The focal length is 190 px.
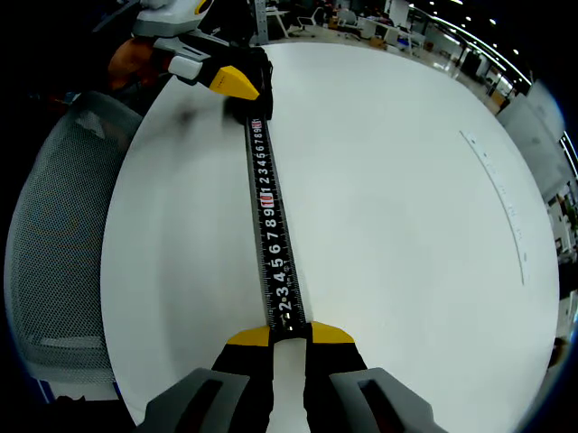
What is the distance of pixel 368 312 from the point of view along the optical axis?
127 millimetres

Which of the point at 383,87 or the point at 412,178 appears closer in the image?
the point at 412,178

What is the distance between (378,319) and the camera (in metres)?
0.124

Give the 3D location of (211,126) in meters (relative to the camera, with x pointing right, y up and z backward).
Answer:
(-0.098, 0.126, -0.195)

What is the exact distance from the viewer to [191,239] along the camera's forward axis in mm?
146

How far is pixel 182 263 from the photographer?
139 millimetres

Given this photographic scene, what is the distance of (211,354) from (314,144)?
0.211 meters

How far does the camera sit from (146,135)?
201 millimetres

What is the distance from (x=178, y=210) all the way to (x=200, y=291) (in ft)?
0.256

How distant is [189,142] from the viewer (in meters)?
0.186

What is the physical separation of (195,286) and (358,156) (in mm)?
192

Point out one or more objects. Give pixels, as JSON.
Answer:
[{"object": "grey mesh chair", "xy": [63, 226]}]

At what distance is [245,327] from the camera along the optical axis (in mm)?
123

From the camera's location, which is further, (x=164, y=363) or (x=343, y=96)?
(x=343, y=96)

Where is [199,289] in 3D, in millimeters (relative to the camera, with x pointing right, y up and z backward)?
(-72, -47, -132)

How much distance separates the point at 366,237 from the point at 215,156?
16.4cm

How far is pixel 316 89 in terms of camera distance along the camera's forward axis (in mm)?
224

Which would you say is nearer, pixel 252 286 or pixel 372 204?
pixel 252 286
